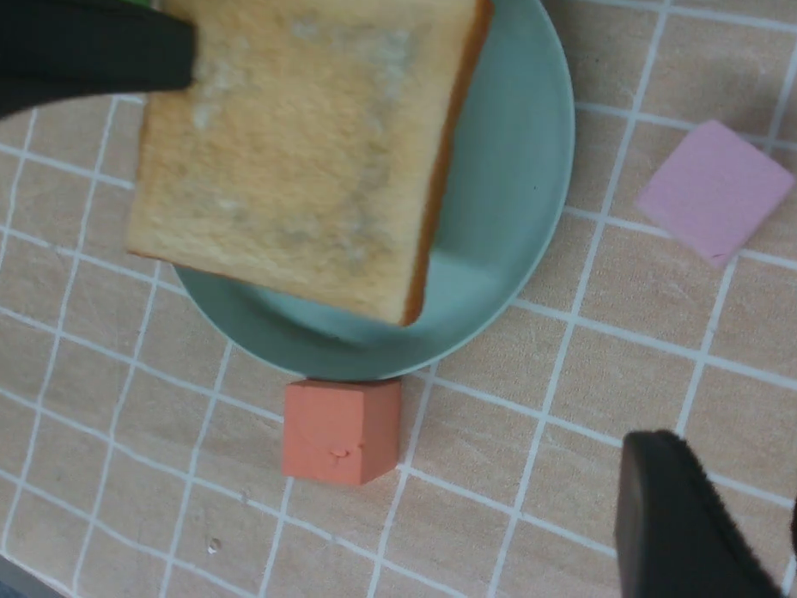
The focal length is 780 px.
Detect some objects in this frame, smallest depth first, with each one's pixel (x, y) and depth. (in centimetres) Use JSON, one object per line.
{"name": "pink block", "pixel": [716, 189], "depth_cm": 24.8}
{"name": "orange block", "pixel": [334, 432], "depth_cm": 29.4}

